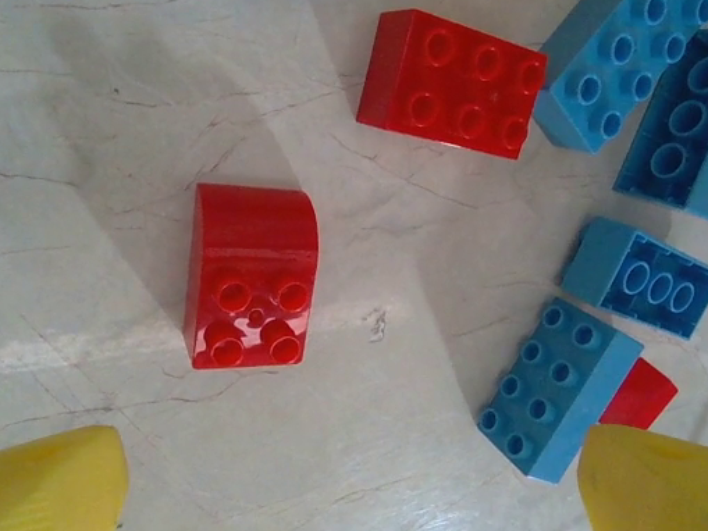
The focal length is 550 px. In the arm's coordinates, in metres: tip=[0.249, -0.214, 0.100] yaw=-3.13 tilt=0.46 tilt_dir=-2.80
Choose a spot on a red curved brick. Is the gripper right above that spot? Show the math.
Red curved brick: at (252, 277)
Where the gripper would land: (252, 316)
Gap right in the image: about 0.000 m
Gap up in the image: about 0.011 m
Image right, in the arm's axes = (cos(yaw), sin(yaw)) = (cos(-3.13), sin(-3.13)) = (-1.000, -0.012)
Image up, in the arm's axes = (-sin(yaw), cos(yaw)) = (0.012, -1.000)
Move = gap right * image right + gap up * image up = 0.000 * (-1.000, -0.012) + 0.011 * (0.012, -1.000) = (0.000, -0.011) m
New position = tip + move = (0.249, -0.214) + (0.000, -0.011) = (0.249, -0.225) m
Length of the move = sqrt(0.000^2 + (-0.011)^2) = 0.011 m
Lined up (within 0.02 m)? 0.011 < 0.02, so yes
